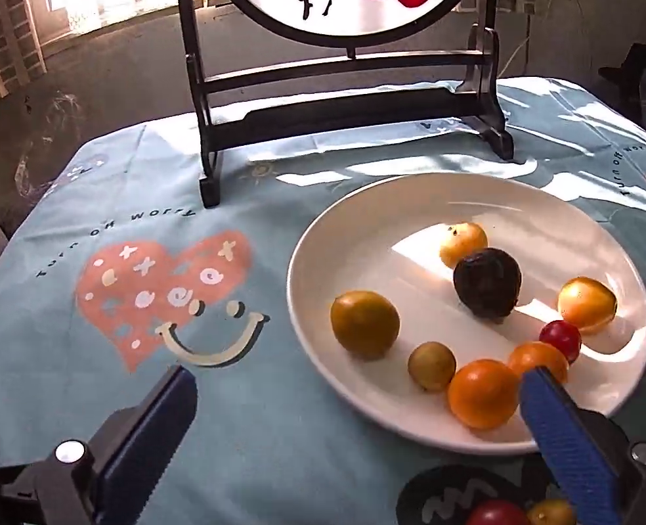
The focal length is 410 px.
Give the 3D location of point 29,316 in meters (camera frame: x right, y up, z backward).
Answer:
(-0.251, -0.047, -0.276)

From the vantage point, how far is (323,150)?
0.461m

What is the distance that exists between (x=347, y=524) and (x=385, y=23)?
0.443m

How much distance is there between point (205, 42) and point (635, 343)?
105.4 cm

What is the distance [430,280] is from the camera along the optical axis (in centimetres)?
29.1

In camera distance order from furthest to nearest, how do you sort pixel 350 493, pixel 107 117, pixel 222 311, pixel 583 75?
pixel 583 75 → pixel 107 117 → pixel 222 311 → pixel 350 493

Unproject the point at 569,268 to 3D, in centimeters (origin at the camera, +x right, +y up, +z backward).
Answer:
(19.7, -0.6, -28.1)

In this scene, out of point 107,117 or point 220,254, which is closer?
point 220,254

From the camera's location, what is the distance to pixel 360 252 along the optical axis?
1.029 feet

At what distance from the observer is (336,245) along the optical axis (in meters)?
0.308

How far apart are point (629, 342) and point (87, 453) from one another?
0.285 meters

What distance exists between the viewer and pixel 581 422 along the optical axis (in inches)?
2.90

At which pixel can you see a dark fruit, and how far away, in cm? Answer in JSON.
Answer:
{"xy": [486, 284], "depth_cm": 24.3}

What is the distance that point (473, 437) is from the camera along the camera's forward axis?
0.185 metres

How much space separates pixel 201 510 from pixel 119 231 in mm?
280

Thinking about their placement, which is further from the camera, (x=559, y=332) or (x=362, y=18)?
(x=362, y=18)

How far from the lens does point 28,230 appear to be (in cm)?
38.0

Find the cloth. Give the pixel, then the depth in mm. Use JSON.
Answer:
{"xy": [258, 494], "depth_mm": 189}

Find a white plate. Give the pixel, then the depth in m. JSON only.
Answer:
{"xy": [390, 231], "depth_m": 0.329}

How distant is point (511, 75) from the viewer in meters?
0.996
